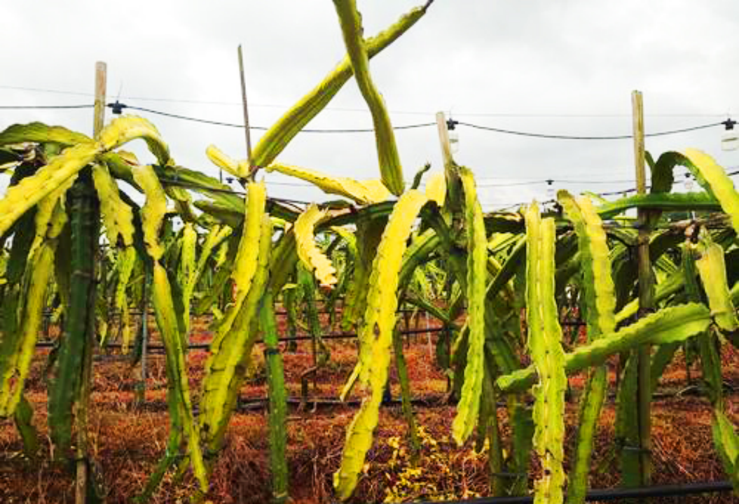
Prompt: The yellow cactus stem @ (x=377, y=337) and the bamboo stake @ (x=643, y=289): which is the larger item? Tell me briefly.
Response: The bamboo stake is physically larger.

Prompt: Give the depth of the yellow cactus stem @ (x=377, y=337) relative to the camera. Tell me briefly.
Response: Estimated at 2.88m.

